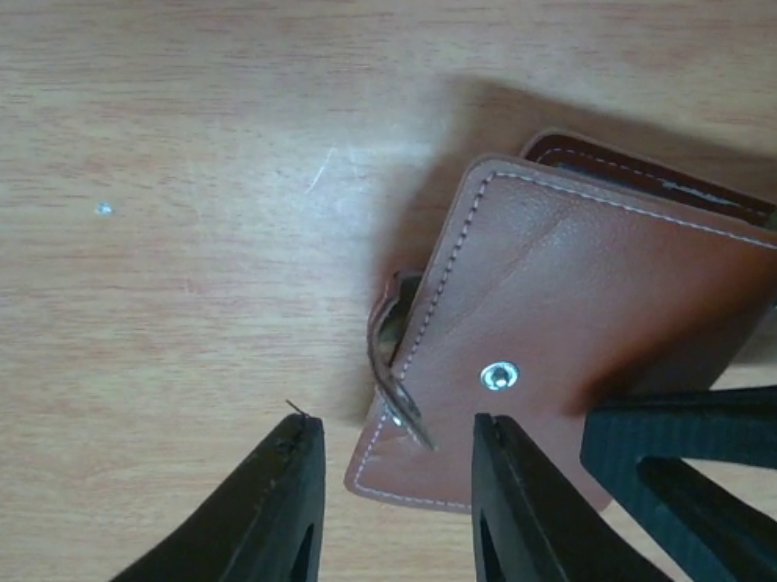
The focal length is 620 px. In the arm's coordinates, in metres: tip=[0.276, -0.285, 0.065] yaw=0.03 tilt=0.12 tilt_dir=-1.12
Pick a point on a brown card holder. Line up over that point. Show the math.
Brown card holder: pixel (596, 274)
Spot straight below the gripper: (389, 252)
Offset right in the image ≈ 0.042 m
Offset up in the image ≈ 0.006 m (measured parallel to the ground, though from here the point appears below the landing spot)
Image right, in the arm's axes = (cos(yaw), sin(yaw)) = (cos(0.03), sin(0.03)) = (1.000, 0.030)
Image up, in the arm's axes = (-sin(yaw), cos(yaw)) = (-0.030, 1.000)
Move = offset right × image right + offset up × image up = 0.042 × (1.000, 0.030) + 0.006 × (-0.030, 1.000) = (0.042, 0.007) m
New position = tip + move = (0.276, -0.285) + (0.042, 0.007) = (0.318, -0.278) m
Length of the move = √(0.042² + 0.007²) = 0.043 m
Lined up already (within 0.02 m)? 0.043 ≥ 0.02, so no
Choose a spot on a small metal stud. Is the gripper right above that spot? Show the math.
Small metal stud: pixel (498, 376)
Spot straight below the gripper: (389, 252)
Offset right in the image ≈ 0.025 m
Offset up in the image ≈ -0.025 m
Image right, in the arm's axes = (cos(yaw), sin(yaw)) = (cos(0.03), sin(0.03)) = (1.000, 0.030)
Image up, in the arm's axes = (-sin(yaw), cos(yaw)) = (-0.030, 1.000)
Move = offset right × image right + offset up × image up = 0.025 × (1.000, 0.030) + (-0.025) × (-0.030, 1.000) = (0.026, -0.024) m
New position = tip + move = (0.276, -0.285) + (0.026, -0.024) = (0.302, -0.309) m
Length of the move = √(0.026² + (-0.024)²) = 0.035 m
Lined up (within 0.02 m)? 0.035 ≥ 0.02, so no
